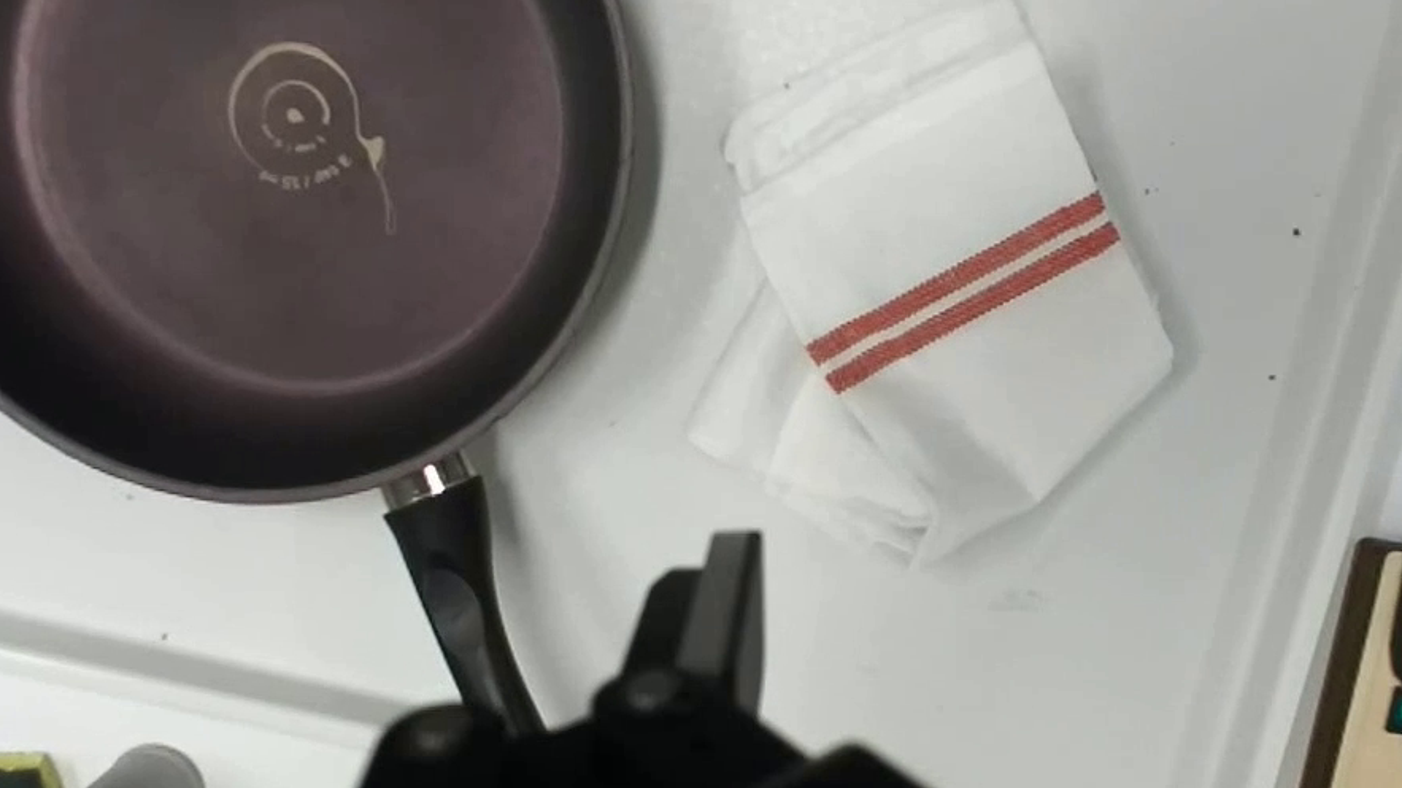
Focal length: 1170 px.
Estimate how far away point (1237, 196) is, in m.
0.504
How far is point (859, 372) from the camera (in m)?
0.478
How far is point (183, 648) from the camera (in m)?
0.541
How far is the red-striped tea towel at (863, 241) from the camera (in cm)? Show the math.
Actual size ~ 20.3 cm
Endpoints: (791, 86), (994, 523)
Size in the image = sqrt((994 - 791)**2 + (523 - 86)**2) = 482 px
Depth = focal length * actual size / size in the image = 1170 * 20.3 / 482 = 49.3 cm
